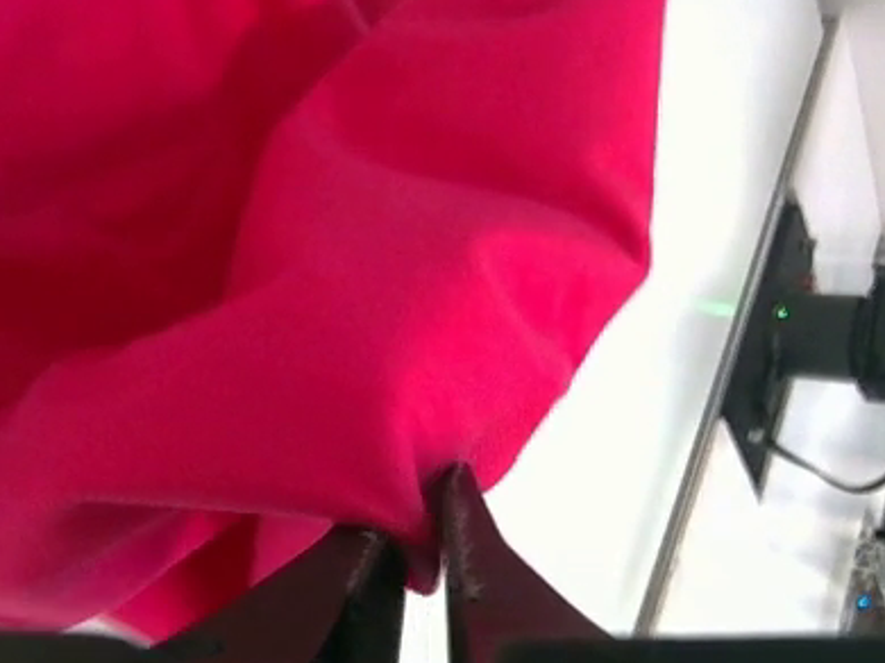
Prompt: Gripper needs to go left or right to reach the maroon cloth @ 157,237?
Response: left

Prompt: What's the approach-axis offset to the maroon cloth @ 157,237 from the fingertips, in cm?
Response: about 8.8 cm

